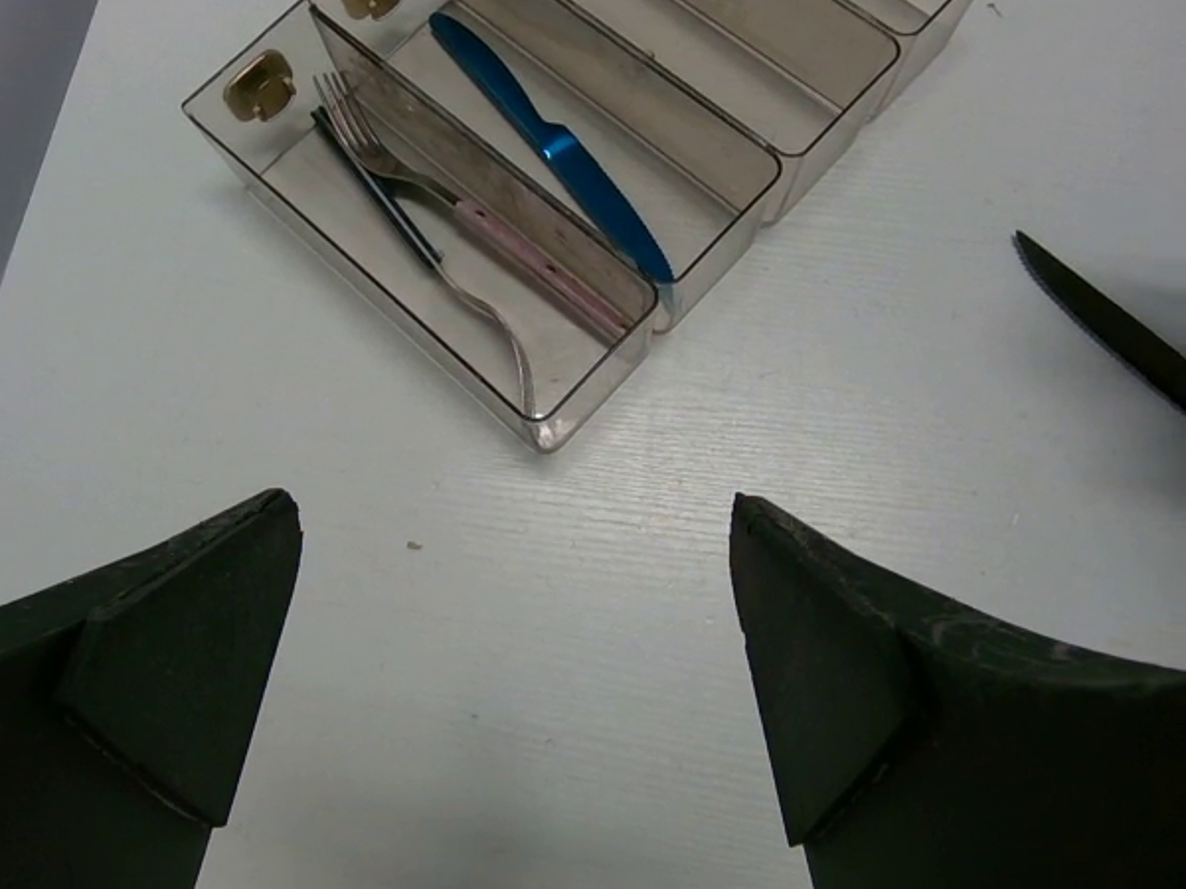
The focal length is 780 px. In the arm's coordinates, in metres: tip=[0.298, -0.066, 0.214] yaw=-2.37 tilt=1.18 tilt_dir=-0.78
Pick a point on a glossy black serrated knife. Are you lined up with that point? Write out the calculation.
Glossy black serrated knife: at (1100, 317)
Going straight down, the gripper lands at: (550, 593)
Error right in the picture ≈ 0.255 m
Error up in the picture ≈ 0.124 m
Picture right, in the arm's axes = (cos(yaw), sin(yaw)) = (cos(-2.37), sin(-2.37)) = (-0.717, -0.697)
Picture up, in the arm's axes = (-sin(yaw), cos(yaw)) = (0.697, -0.717)
Move = error right × picture right + error up × picture up = 0.255 × (-0.717, -0.697) + 0.124 × (0.697, -0.717) = (-0.096, -0.267) m
Goal = tip + move = (0.298, -0.066) + (-0.096, -0.267) = (0.202, -0.333) m
Length of the move = √((-0.096)² + (-0.267)²) = 0.284 m
Lined up (within 0.02 m)? 0.284 ≥ 0.02, so no
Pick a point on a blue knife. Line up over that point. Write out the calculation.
Blue knife: at (556, 143)
Going straight down, the gripper lands at: (550, 593)
Error right in the picture ≈ 0.003 m
Error up in the picture ≈ 0.226 m
Picture right, in the arm's axes = (cos(yaw), sin(yaw)) = (cos(-2.37), sin(-2.37)) = (-0.717, -0.697)
Picture up, in the arm's axes = (-sin(yaw), cos(yaw)) = (0.697, -0.717)
Move = error right × picture right + error up × picture up = 0.003 × (-0.717, -0.697) + 0.226 × (0.697, -0.717) = (0.155, -0.164) m
Goal = tip + move = (0.298, -0.066) + (0.155, -0.164) = (0.453, -0.230) m
Length of the move = √(0.155² + (-0.164)²) = 0.226 m
Lined up before moving (within 0.02 m)? 0.226 ≥ 0.02, so no
